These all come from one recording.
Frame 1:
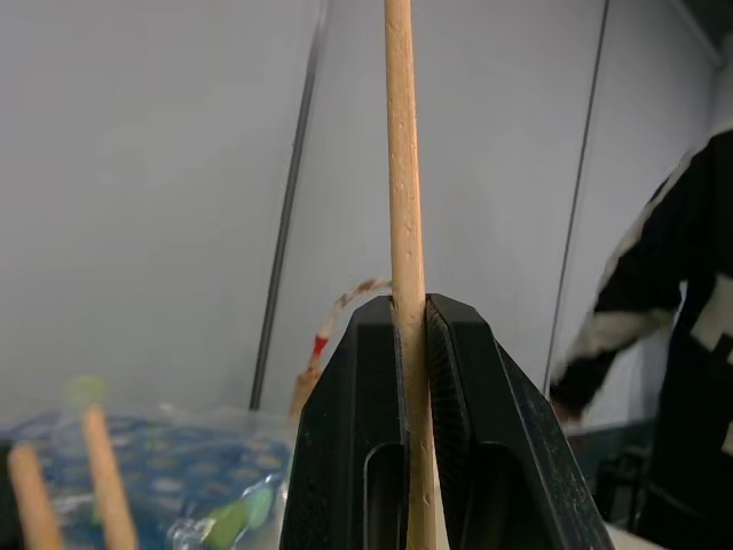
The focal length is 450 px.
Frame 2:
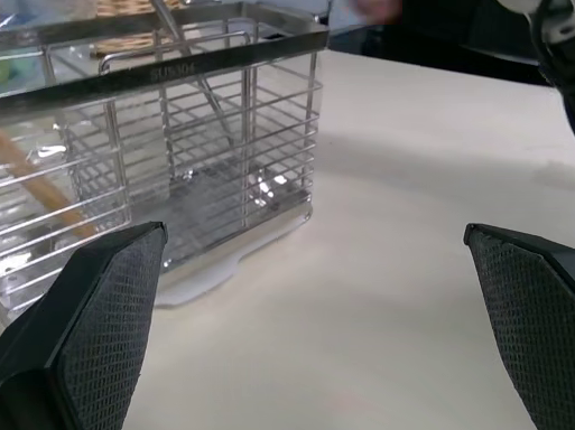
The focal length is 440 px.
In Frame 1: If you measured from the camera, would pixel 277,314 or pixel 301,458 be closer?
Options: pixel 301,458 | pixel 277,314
pixel 301,458
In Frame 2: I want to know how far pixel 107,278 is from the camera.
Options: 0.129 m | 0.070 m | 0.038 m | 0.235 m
0.070 m
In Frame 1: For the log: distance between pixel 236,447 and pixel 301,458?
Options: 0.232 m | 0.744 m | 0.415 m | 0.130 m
0.415 m
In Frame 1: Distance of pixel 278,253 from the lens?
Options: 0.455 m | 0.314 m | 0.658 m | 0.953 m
0.953 m
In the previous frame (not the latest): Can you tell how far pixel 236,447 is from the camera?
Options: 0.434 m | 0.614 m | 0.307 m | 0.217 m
0.434 m
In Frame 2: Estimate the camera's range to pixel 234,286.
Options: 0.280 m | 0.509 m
0.280 m
